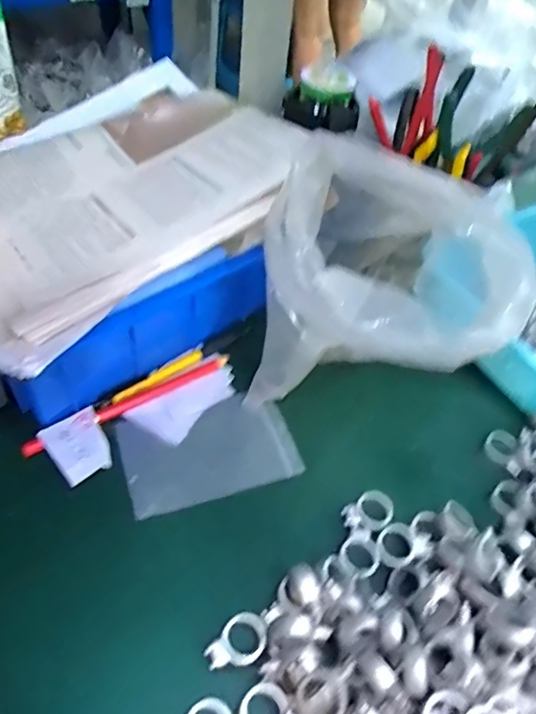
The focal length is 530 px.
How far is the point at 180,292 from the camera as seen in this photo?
1.272 ft

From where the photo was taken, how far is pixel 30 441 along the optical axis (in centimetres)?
37.9

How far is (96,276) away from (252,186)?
13.1cm

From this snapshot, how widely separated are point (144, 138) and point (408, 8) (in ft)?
1.430

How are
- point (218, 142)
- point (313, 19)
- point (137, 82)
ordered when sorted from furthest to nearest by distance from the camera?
1. point (313, 19)
2. point (137, 82)
3. point (218, 142)

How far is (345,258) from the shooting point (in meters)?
0.476

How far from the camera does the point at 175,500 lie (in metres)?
0.369

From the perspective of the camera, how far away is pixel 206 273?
0.398 metres

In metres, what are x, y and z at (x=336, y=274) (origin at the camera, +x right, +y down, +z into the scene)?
(0.041, -0.050, 0.318)

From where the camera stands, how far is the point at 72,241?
37.8 cm

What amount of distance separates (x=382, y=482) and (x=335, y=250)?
0.655ft

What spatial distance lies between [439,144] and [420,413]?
0.731 feet

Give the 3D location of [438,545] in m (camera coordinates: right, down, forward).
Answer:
(0.113, 0.125, 0.349)

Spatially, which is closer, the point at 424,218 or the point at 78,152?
the point at 424,218

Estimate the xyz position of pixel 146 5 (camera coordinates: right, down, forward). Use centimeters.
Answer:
(-36.9, -106.5, 159.9)

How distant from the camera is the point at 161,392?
1.398 ft

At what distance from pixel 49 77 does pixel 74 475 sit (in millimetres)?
1872

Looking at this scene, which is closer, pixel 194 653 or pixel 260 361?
pixel 194 653

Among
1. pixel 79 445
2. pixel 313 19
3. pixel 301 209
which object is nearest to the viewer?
pixel 301 209

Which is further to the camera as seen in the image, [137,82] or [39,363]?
[137,82]

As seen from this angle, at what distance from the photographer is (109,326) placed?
1.163 feet

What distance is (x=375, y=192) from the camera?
37.2 centimetres

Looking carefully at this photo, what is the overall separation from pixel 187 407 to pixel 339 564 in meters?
0.166
